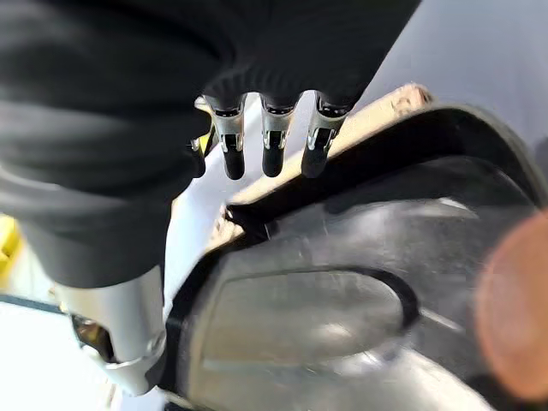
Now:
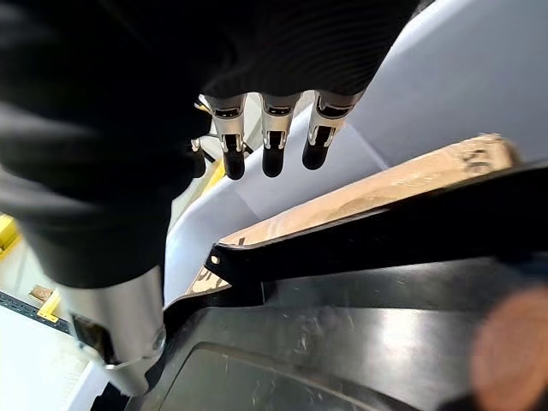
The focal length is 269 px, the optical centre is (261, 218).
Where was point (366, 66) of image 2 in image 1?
on the gripper
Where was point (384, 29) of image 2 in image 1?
on the gripper
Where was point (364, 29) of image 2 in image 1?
on the gripper
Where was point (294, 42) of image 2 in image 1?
on the gripper
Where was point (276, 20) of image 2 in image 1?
on the gripper
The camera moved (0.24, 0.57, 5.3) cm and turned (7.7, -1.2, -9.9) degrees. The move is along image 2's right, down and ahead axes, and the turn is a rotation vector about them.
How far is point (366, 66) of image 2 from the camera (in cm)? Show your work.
Match in image 1: it moves with the camera, so can't triangulate
Estimated depth ~ 7.6 cm
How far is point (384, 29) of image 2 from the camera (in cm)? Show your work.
Match in image 1: it moves with the camera, so can't triangulate
Estimated depth ~ 6.4 cm
